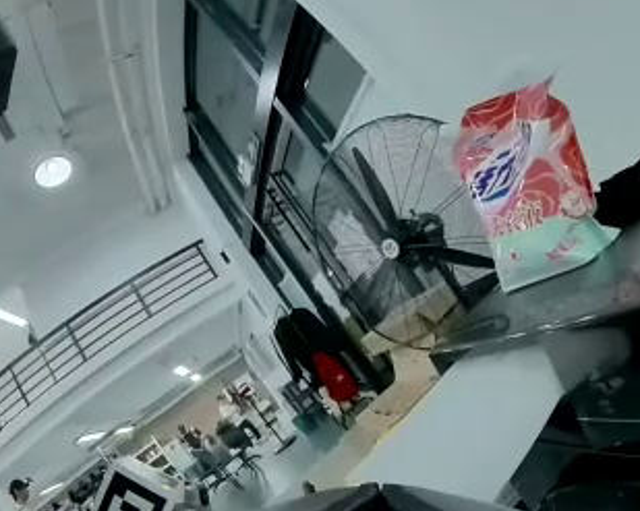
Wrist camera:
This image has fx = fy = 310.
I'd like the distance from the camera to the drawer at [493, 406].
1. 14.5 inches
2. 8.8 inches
2
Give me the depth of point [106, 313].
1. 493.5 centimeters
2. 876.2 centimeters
1
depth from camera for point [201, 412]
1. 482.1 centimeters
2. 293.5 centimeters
1
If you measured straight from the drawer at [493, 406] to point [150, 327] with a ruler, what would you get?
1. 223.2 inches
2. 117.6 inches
1
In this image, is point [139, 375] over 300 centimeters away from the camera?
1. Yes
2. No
1
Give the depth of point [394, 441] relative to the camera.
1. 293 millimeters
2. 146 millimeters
1
